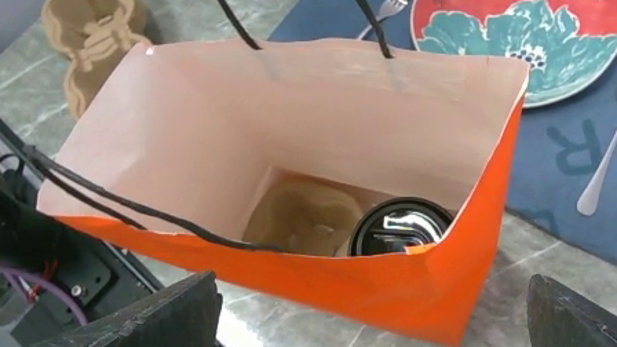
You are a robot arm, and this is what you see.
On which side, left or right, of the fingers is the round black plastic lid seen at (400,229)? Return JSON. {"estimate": "right"}
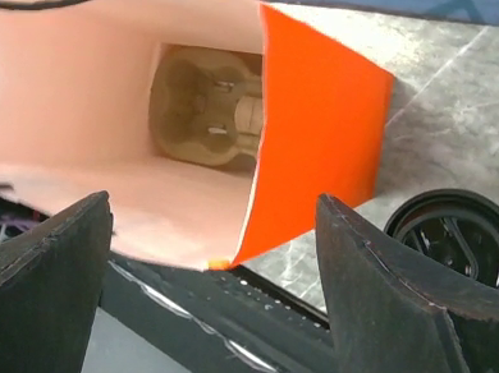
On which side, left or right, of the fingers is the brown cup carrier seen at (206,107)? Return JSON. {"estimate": "left"}
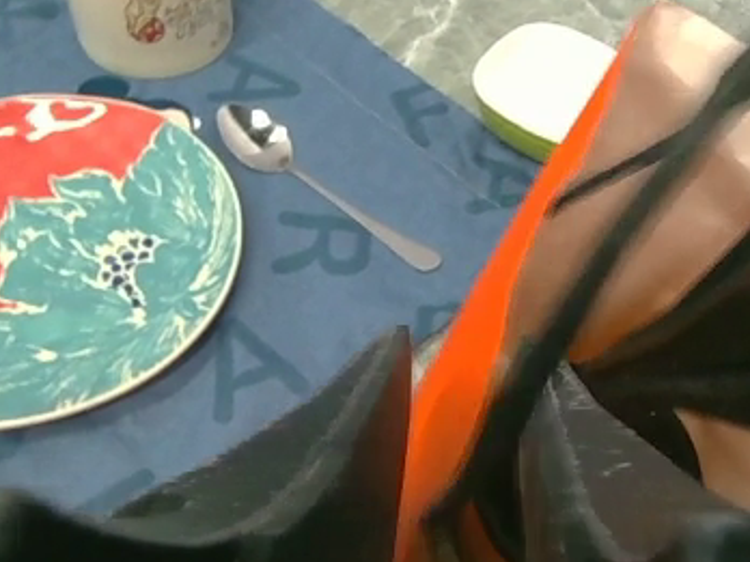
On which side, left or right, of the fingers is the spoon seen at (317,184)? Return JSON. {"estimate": "left"}
